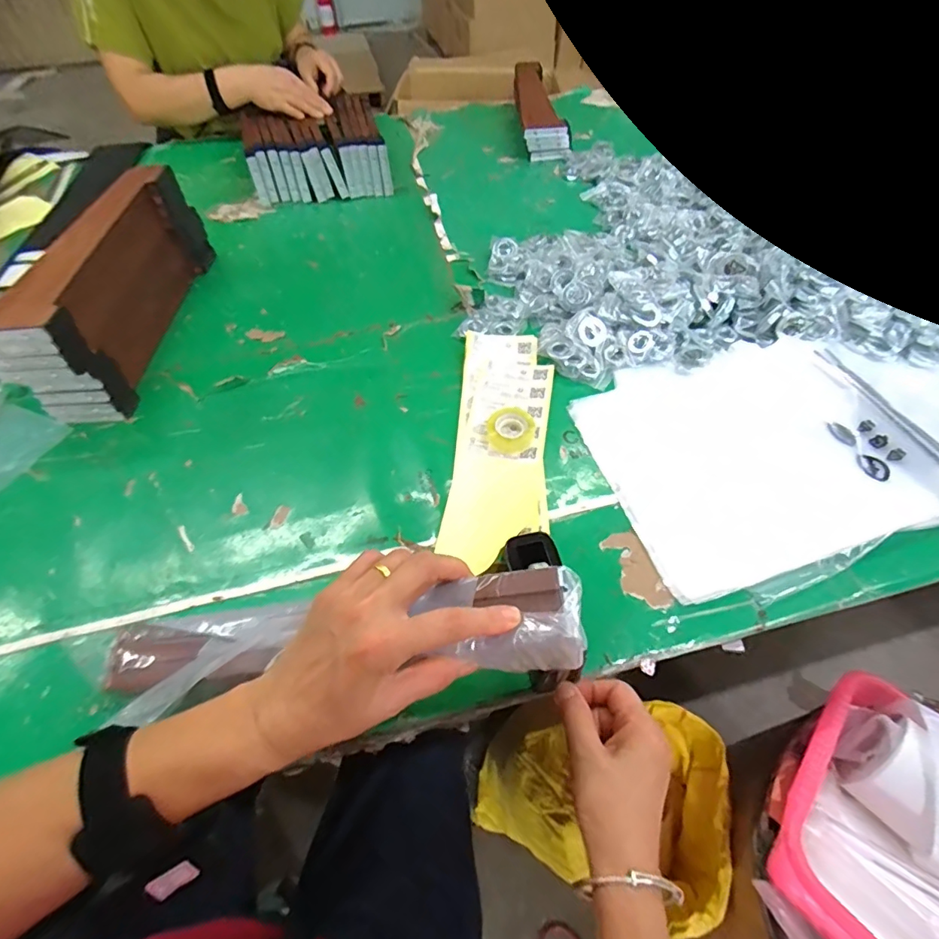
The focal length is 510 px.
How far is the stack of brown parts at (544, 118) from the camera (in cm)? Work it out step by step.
Edge pixels: (529, 61), (553, 160)
Physical size ~ 19.7 cm
Size in the image = sqrt((553 - 529)**2 + (160 - 61)**2) = 102 px
Depth = focal length * physical size / size in the image = 510 * 19.7 / 102 = 98.5 cm
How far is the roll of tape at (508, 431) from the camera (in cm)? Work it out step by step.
Edge pixels: (486, 430), (535, 430)
Physical size ~ 5.5 cm
Size in the image = 535 - 486 = 49 px
Depth = focal length * physical size / size in the image = 510 * 5.5 / 49 = 57.2 cm
